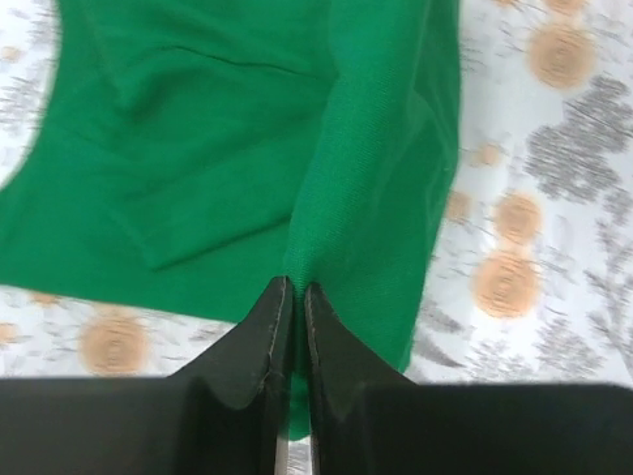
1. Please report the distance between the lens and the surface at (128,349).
about 301 mm
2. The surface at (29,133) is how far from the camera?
about 302 mm
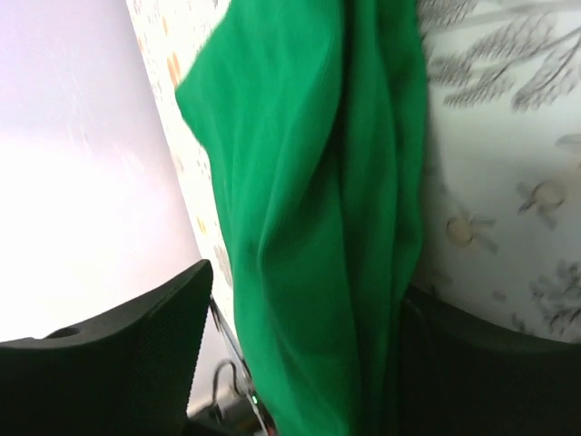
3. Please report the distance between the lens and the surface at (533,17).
about 68 mm
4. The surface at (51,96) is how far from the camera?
about 596 mm
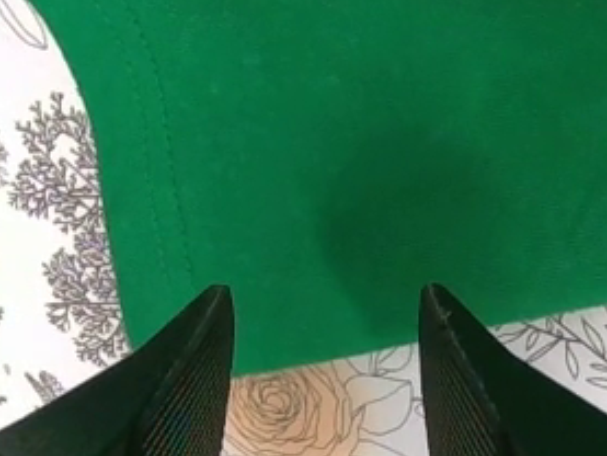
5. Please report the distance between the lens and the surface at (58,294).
about 226 mm
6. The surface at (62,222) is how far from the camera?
about 217 mm
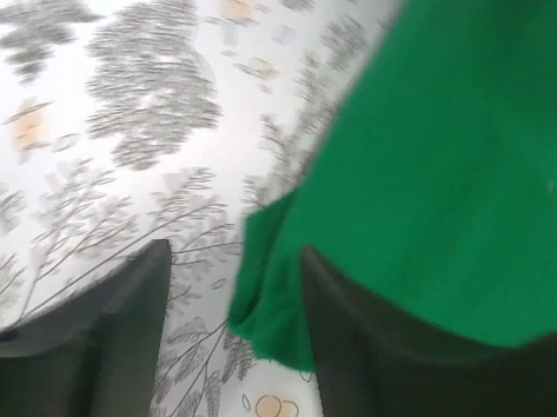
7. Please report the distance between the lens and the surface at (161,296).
about 134 mm
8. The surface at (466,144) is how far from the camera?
about 184 mm
